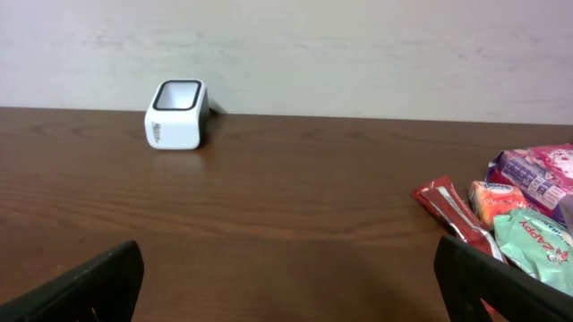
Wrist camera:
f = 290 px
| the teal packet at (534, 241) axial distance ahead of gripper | 0.140 metres |
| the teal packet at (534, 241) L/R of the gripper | Right |
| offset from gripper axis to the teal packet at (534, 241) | 0.229 metres right, then 0.107 metres down |
